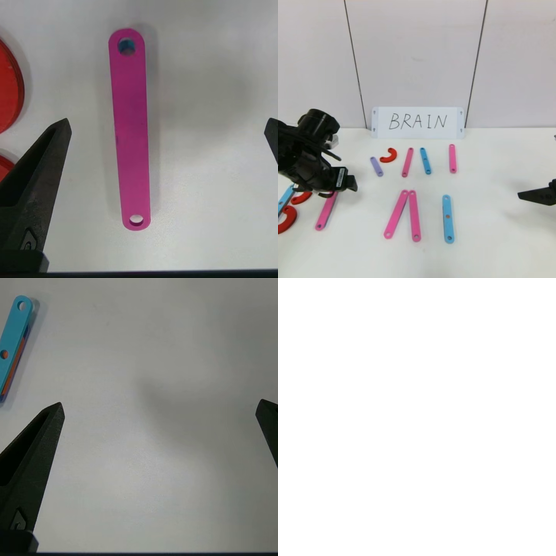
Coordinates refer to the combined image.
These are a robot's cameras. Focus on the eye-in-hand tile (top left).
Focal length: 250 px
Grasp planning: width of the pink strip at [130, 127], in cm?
around 2.0 cm
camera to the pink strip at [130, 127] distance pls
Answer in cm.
around 15.1 cm
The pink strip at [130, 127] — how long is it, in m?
around 0.130 m
